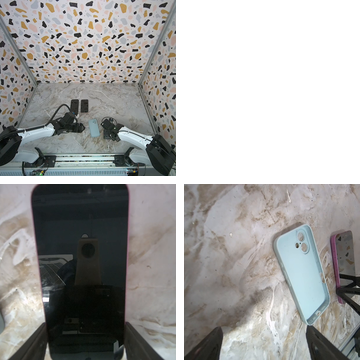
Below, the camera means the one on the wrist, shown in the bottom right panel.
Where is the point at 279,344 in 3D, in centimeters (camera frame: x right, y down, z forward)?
(1.2, 10.6, 15.1)

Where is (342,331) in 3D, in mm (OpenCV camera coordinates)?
(170, 135, 248)

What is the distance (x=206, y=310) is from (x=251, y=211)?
0.406 feet

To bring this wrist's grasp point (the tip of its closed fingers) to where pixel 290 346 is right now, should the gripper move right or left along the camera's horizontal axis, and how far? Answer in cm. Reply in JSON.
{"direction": "right", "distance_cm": 3.9}

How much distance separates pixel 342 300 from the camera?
9.26 inches

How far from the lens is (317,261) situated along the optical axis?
0.19 m

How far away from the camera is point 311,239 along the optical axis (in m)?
0.18

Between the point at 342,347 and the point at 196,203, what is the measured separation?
37.7 centimetres

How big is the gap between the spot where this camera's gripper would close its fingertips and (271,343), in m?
0.07

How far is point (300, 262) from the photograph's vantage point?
17.0 cm

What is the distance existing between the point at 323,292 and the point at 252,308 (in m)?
0.15

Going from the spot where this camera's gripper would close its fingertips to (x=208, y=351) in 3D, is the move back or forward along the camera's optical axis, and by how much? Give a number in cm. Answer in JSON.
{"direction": "back", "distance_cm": 2.5}

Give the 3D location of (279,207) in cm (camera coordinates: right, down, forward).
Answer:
(1.0, -8.8, 15.2)

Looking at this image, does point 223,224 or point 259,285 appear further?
point 259,285

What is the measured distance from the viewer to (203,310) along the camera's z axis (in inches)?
3.91

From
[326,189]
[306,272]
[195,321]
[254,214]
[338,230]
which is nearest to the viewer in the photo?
[195,321]

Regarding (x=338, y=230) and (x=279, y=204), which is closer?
(x=279, y=204)

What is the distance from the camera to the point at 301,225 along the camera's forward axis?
17.7 cm

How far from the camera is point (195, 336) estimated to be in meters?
0.10

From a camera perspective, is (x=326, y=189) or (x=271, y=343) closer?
(x=271, y=343)

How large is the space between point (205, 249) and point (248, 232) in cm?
5.4

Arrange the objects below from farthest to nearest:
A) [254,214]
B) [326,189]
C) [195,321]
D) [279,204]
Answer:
[326,189], [279,204], [254,214], [195,321]

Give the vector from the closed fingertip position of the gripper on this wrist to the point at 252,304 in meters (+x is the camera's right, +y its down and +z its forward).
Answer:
(-0.019, -0.015, 0.037)

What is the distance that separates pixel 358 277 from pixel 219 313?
300 millimetres

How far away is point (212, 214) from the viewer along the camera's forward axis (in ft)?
0.35

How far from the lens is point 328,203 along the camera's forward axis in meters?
0.22

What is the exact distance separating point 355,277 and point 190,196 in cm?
33.0
